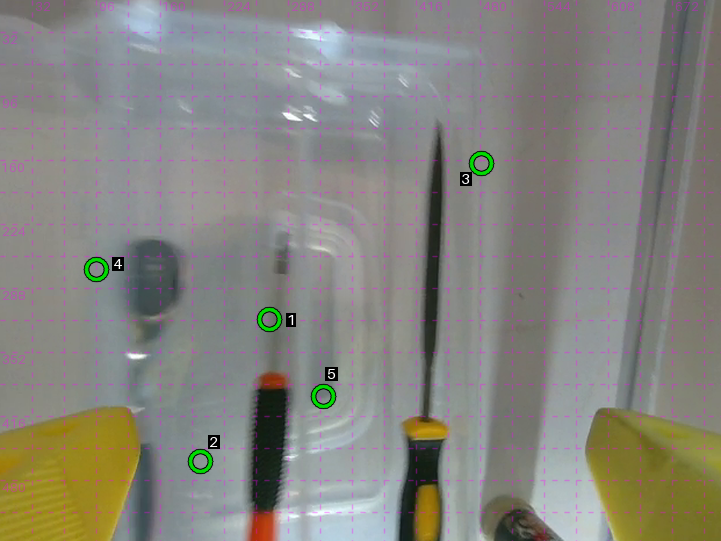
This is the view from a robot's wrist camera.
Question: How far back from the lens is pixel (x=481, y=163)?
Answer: Approx. 30.1 centimetres.

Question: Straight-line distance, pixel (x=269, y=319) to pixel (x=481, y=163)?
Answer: Approx. 17.0 centimetres.

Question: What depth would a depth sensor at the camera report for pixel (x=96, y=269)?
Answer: Approx. 24.6 centimetres.

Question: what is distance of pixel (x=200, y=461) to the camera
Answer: Approx. 26.6 centimetres.

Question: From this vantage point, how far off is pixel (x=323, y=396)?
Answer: Approx. 28.0 centimetres.

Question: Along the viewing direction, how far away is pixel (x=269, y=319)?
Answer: Approx. 27.0 centimetres.

